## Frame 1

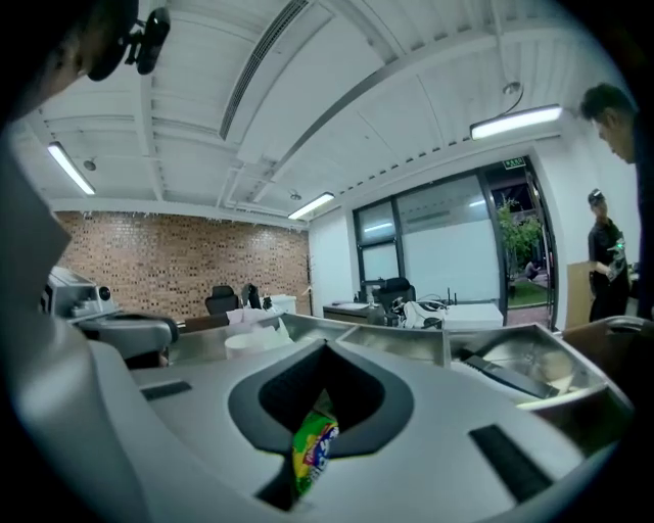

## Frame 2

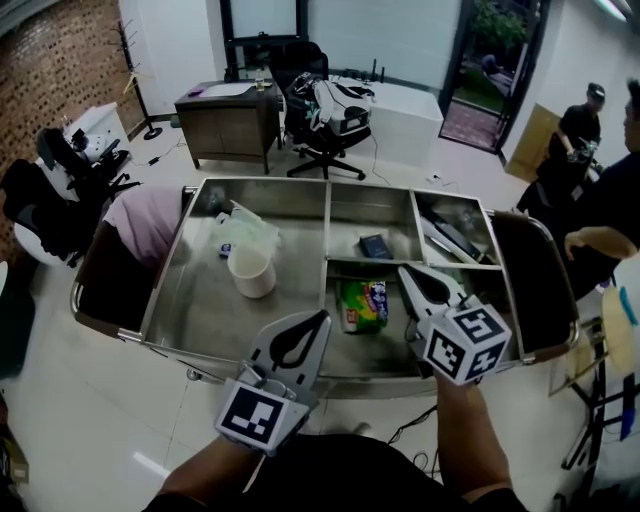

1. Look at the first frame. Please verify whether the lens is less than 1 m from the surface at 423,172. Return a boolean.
False
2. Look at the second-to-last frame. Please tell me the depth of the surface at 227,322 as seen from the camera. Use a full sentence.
Relative to the camera, the surface at 227,322 sits at a depth of 0.68 m.
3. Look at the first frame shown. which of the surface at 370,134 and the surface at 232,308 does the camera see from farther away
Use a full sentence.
Between the surface at 370,134 and the surface at 232,308, the one lying at greater depth is the surface at 232,308.
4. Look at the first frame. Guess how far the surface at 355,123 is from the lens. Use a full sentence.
In camera coordinates, the surface at 355,123 has a depth of 1.49 m.
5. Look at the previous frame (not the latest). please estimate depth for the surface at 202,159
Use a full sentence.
Relative to the camera, the surface at 202,159 sits at a depth of 1.65 m.
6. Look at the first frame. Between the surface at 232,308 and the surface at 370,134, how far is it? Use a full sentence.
Taking depth into account, the surface at 370,134 and the surface at 232,308 are 3.16 m apart.
